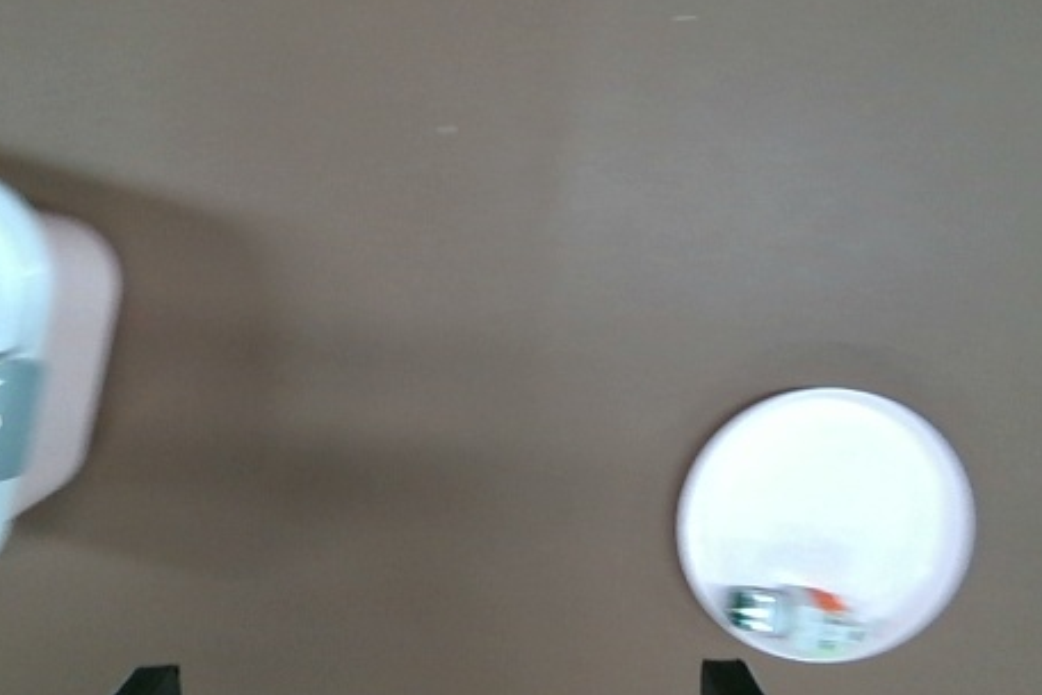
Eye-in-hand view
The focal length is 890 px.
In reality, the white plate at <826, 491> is 7.5 in wide.
